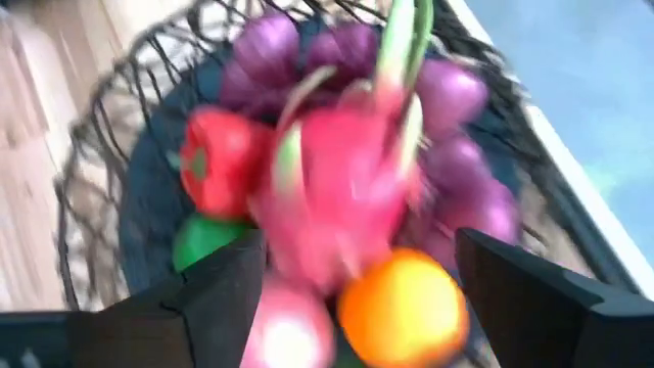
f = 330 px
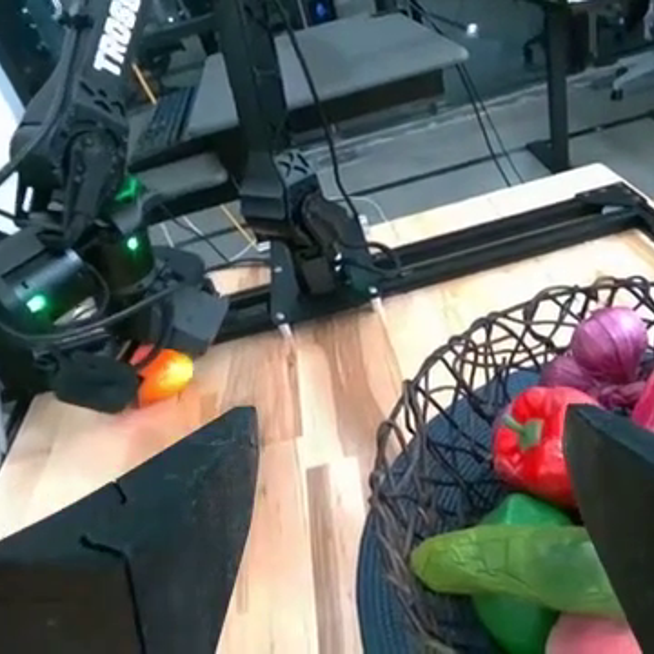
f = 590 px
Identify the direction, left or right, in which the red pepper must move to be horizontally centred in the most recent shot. Left.
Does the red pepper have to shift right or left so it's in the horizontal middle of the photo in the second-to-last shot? Right.
